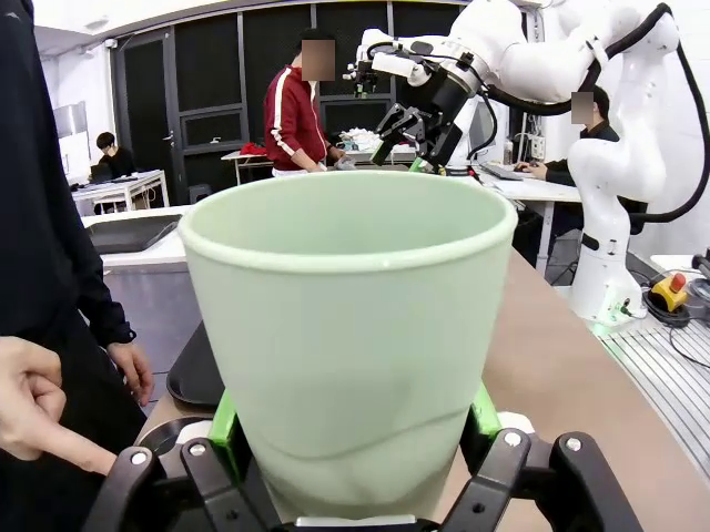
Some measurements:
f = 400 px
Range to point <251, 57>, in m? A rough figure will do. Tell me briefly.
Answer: Point <251, 57> sits 4.0 meters from the camera.
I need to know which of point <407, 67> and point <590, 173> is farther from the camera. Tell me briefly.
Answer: From the camera's viewpoint, the farther of point <407, 67> and point <590, 173> is point <590, 173>.
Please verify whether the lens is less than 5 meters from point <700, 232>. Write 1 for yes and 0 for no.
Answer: 1
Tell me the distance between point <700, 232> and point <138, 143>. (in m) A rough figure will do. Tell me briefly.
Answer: distance from point <700, 232> to point <138, 143> is roughly 5.9 meters
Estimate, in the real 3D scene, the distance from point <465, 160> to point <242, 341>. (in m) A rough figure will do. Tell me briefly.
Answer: The distance from point <465, 160> to point <242, 341> is 1.9 meters.
